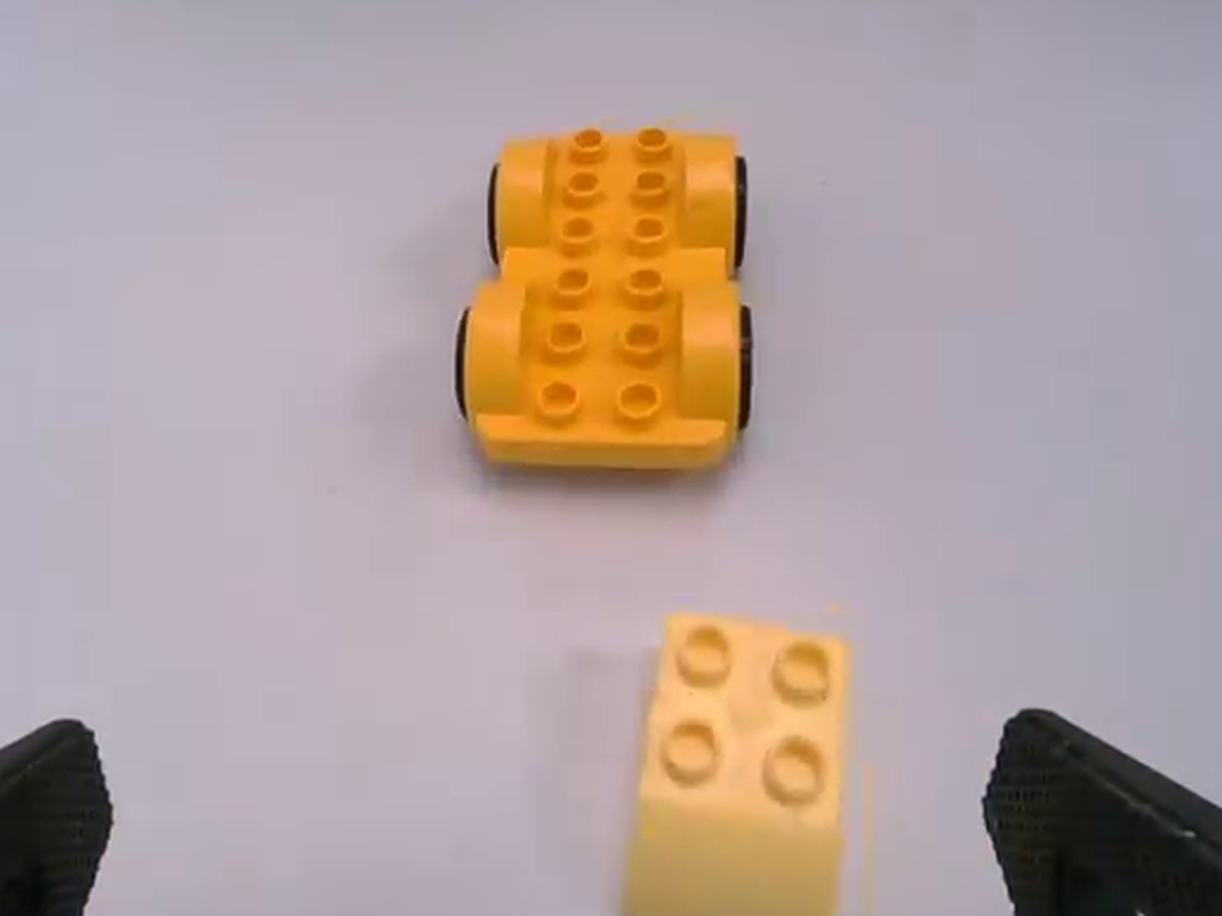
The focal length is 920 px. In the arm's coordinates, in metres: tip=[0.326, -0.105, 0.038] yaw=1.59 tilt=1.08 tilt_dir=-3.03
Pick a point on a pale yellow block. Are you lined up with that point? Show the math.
Pale yellow block: pixel (740, 804)
Where the gripper would land, going straight down: (618, 877)
Offset right in the image ≈ 0.020 m
Offset up in the image ≈ 0.007 m
Image right, in the arm's axes = (cos(yaw), sin(yaw)) = (cos(1.59), sin(1.59)) = (-0.019, 1.000)
Image up, in the arm's axes = (-sin(yaw), cos(yaw)) = (-1.000, -0.019)
Move = offset right × image right + offset up × image up = 0.020 × (-0.019, 1.000) + 0.007 × (-1.000, -0.019) = (-0.007, 0.020) m
Target = tip + move = (0.326, -0.105) + (-0.007, 0.020) = (0.319, -0.085) m
Length of the move = √((-0.007)² + 0.020²) = 0.021 m
Lined up (within 0.02 m)? 0.021 ≥ 0.02, so no
